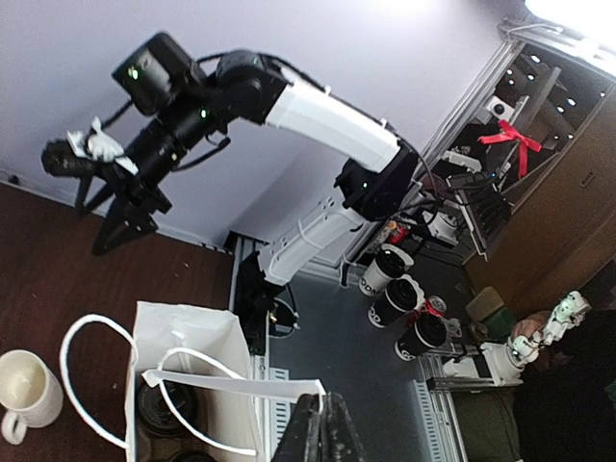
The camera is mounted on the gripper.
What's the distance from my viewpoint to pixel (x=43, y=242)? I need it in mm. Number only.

506

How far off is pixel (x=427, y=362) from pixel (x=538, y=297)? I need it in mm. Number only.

2163

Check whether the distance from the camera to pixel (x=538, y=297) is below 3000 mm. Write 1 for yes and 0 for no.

1

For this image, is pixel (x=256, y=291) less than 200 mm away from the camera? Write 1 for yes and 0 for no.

0

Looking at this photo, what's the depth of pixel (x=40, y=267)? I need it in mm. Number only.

472

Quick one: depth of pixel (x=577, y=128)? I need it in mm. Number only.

2034

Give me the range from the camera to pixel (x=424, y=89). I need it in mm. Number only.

562

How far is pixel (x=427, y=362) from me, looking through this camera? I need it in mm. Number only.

787

